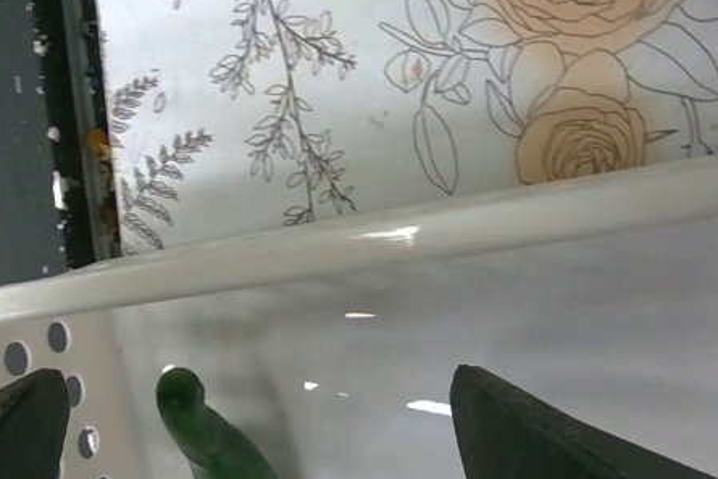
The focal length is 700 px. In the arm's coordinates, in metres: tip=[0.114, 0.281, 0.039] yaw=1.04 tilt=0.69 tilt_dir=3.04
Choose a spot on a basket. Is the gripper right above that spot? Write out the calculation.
Basket: pixel (323, 316)
Going straight down, the gripper lands at: (301, 336)
Error right in the image: about 0.005 m
Error up in the image: about 0.005 m
Image right, in the arm's axes = (cos(yaw), sin(yaw)) = (cos(1.04), sin(1.04)) = (0.506, 0.862)
Image up, in the arm's axes = (-sin(yaw), cos(yaw)) = (-0.862, 0.506)
Move = error right * image right + error up * image up = 0.005 * (0.506, 0.862) + 0.005 * (-0.862, 0.506) = (-0.002, 0.007) m
Goal = tip + move = (0.114, 0.281) + (-0.002, 0.007) = (0.112, 0.288) m
Distance to move = sqrt((-0.002)^2 + 0.007^2) = 0.007 m
Lined up (within 0.02 m)? 0.007 < 0.02, so yes
